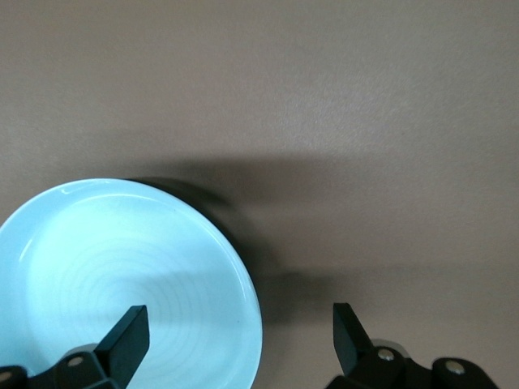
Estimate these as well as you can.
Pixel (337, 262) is 0.0 inches above the table.
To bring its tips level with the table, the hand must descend 1.5 inches.
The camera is 7.6 inches above the table.
